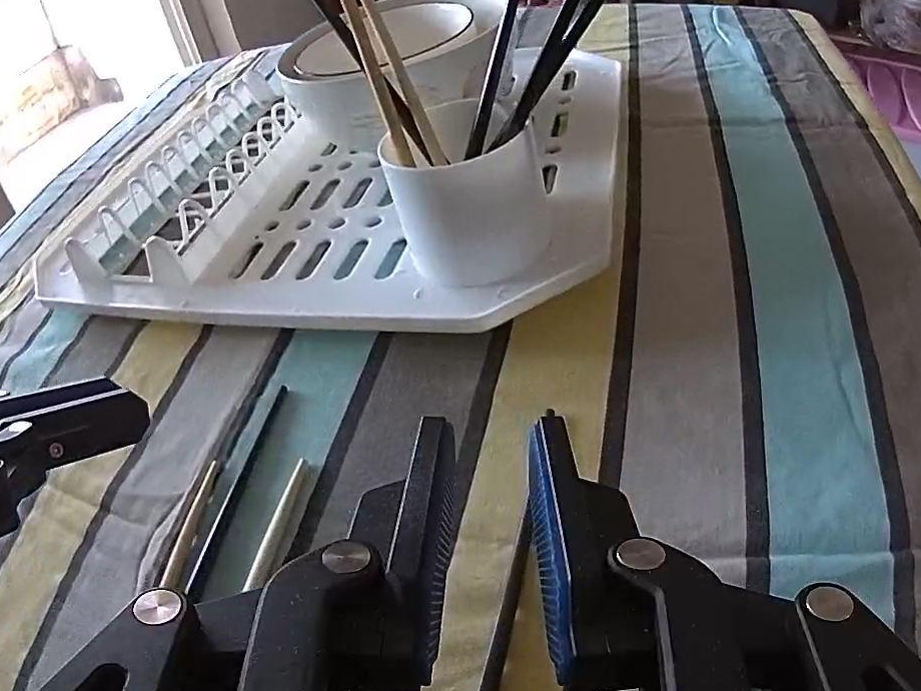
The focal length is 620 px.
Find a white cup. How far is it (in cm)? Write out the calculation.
Location: (477, 222)
Edge pixels: (397, 215), (540, 171)
Size in pixels = √((540 − 397)² + (215 − 171)²) = 150 px
Physical size ≈ 6.2 cm
Distance from the camera = focal length × physical size ÷ size in pixels = 620 × 6.2 ÷ 150 = 25.6 cm
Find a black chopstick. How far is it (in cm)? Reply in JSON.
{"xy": [493, 82], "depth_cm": 27.2}
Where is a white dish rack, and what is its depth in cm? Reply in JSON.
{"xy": [242, 218], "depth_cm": 35.9}
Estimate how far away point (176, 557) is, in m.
0.20
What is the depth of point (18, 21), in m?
2.31
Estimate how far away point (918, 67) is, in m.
1.15
